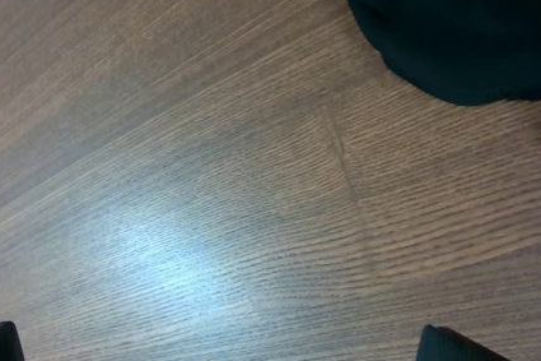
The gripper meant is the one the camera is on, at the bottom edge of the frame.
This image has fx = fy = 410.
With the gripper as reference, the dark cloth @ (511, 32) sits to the right.
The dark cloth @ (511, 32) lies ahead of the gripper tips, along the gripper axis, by 10.6 cm.
